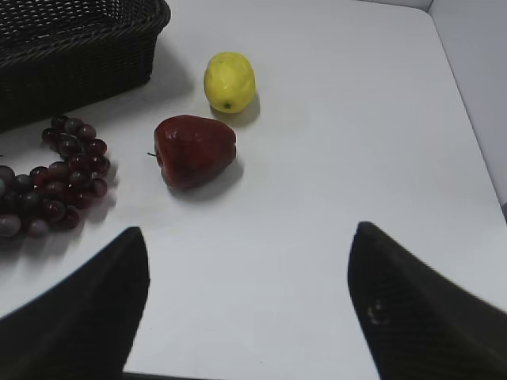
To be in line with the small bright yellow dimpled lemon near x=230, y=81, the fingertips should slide 1.6 centimeters left.
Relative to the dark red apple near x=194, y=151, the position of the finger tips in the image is lower.
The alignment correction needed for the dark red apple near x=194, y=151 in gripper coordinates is 4.9 centimeters left and 5.6 centimeters down.
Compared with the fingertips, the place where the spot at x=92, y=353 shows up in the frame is lower.
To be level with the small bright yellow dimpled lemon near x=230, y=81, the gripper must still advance 33.2 centimeters.
